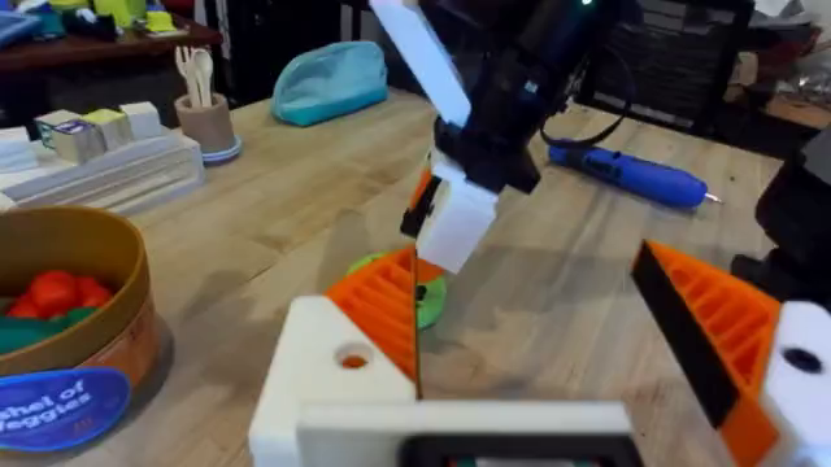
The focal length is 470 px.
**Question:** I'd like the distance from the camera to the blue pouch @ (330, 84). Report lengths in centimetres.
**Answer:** ~72.0cm

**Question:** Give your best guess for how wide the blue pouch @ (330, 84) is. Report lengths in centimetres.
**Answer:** ~9.7cm

